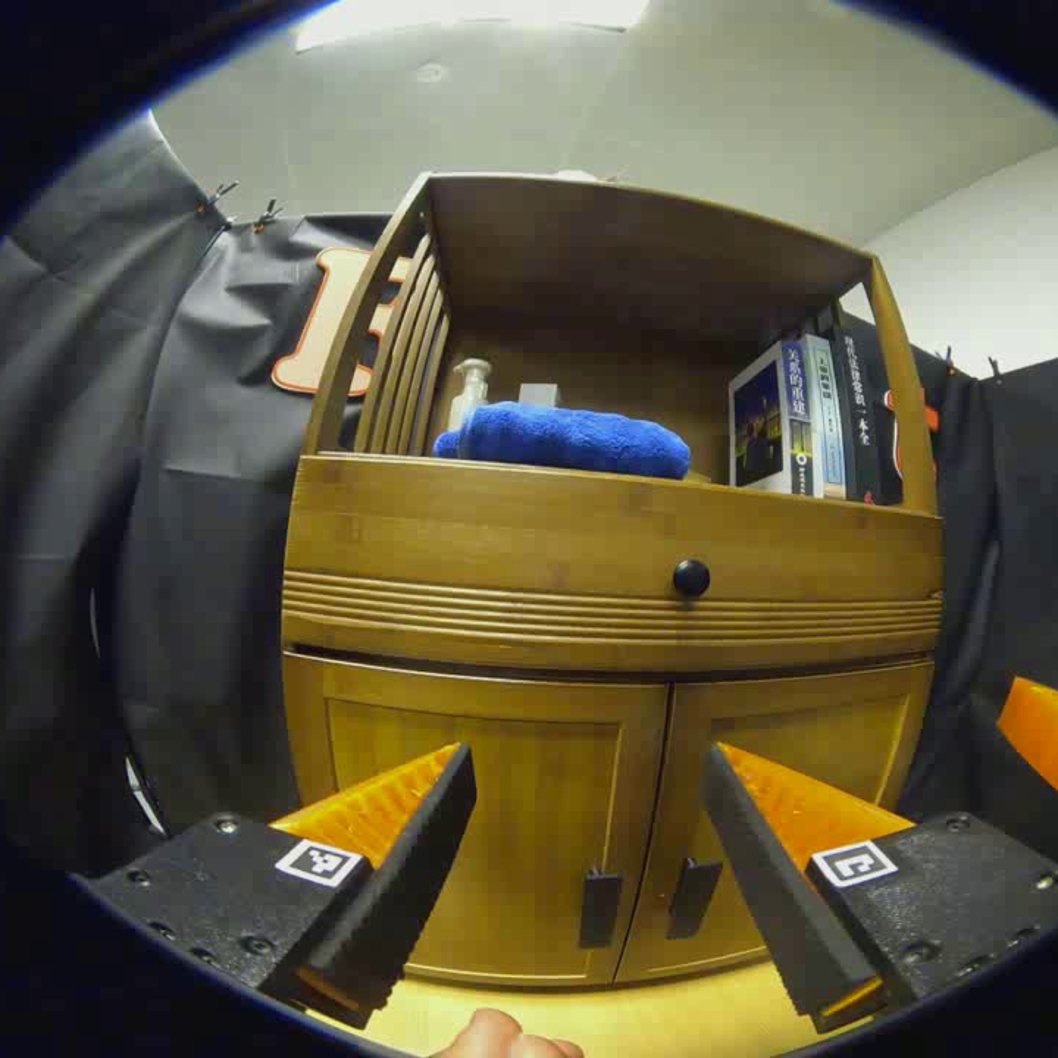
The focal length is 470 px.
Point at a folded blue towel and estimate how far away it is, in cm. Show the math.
Pixel: (563, 437)
Edge pixels: (458, 428), (689, 450)
Span in the image = √((689 - 458)² + (450 - 428)²) = 232 px
Actual span ≈ 17.4 cm
Depth = focal length · actual span / span in the image = 470 · 17.4 / 232 = 35.2 cm
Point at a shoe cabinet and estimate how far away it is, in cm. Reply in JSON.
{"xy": [616, 588], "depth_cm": 28.5}
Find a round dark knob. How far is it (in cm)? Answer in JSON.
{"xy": [692, 579], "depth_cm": 28.6}
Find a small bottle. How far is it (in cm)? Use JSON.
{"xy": [469, 388], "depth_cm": 54.1}
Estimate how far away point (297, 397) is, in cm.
56.2
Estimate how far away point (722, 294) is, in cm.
56.7
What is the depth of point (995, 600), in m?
0.625
